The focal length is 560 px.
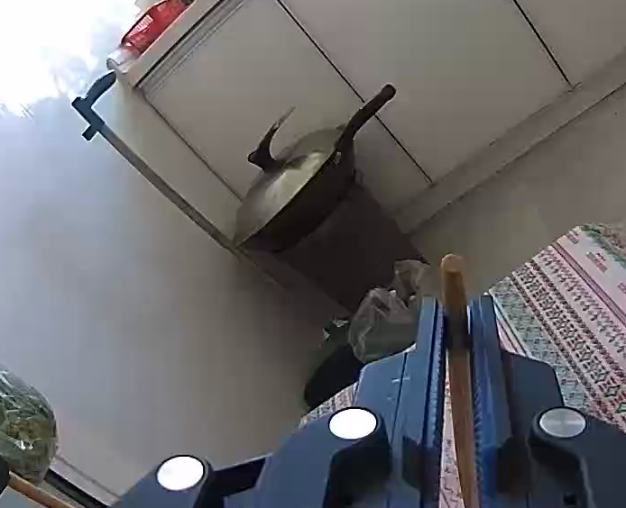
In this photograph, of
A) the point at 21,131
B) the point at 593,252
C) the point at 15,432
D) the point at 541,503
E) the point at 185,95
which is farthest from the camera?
the point at 185,95

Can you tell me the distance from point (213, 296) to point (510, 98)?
78.3cm

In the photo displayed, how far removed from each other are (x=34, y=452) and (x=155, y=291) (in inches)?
23.64

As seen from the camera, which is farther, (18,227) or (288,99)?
(288,99)

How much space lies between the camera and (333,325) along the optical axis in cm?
118.5

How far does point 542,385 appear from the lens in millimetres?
86

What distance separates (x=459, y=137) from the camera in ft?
4.05

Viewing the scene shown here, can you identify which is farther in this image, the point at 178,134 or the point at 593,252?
the point at 178,134

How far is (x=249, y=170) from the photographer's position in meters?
1.33

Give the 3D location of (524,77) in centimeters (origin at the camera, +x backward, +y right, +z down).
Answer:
(-113.2, 46.5, -39.6)

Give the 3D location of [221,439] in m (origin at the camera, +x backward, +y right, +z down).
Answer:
(-0.909, -0.168, 0.316)

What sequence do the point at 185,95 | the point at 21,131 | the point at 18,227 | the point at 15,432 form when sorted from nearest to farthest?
the point at 15,432, the point at 18,227, the point at 21,131, the point at 185,95

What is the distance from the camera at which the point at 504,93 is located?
1.16 meters

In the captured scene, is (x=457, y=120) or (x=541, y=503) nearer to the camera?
(x=541, y=503)

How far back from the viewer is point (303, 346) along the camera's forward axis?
1.25 m

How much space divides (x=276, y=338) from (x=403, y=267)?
1.047ft

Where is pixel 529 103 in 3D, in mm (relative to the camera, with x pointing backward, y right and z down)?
(-1170, 489, -345)

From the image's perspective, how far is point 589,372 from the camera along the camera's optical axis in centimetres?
43.9

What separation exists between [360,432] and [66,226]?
36.21 inches

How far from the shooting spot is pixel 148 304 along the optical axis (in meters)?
0.96

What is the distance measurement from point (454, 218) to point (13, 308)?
999 millimetres

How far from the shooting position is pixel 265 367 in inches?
43.85

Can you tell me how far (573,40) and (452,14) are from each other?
0.29 metres
